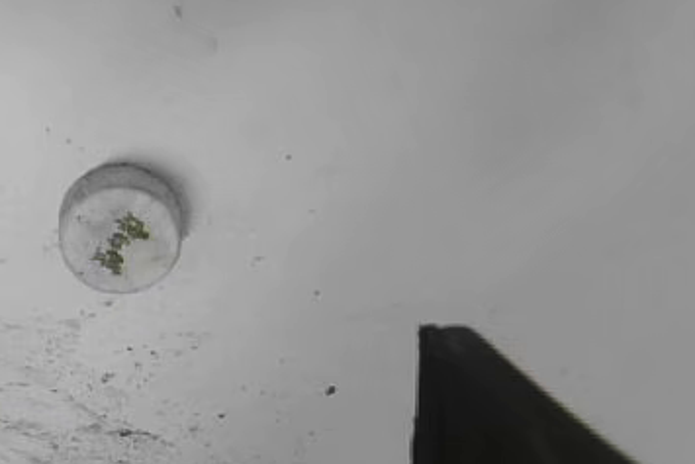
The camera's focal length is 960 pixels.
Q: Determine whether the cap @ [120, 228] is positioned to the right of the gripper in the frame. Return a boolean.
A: false
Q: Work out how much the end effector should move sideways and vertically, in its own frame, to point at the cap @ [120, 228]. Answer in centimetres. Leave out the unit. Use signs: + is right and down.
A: -1.9, 2.3
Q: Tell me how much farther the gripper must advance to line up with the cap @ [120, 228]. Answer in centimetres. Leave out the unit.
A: 10.0
